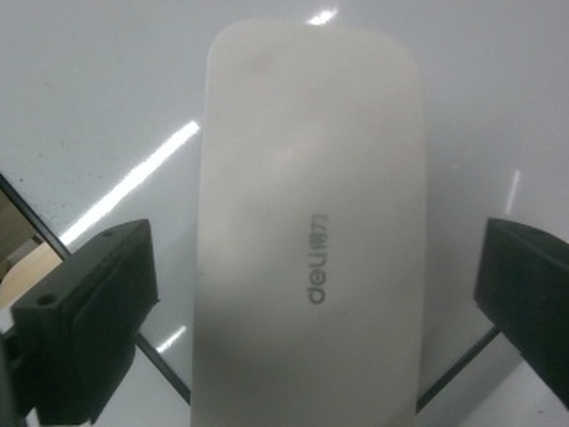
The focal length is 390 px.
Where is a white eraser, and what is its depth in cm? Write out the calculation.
Position in the image: (312, 200)
Edges: (200, 223), (424, 231)
Apparent size = √((424 - 200)² + (231 - 223)²) = 224 px
True size ≈ 5.6 cm
Depth = focal length · true size / apparent size = 390 · 5.6 / 224 = 9.8 cm
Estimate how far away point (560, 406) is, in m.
0.138
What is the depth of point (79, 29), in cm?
12.1
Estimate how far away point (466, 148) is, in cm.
13.4
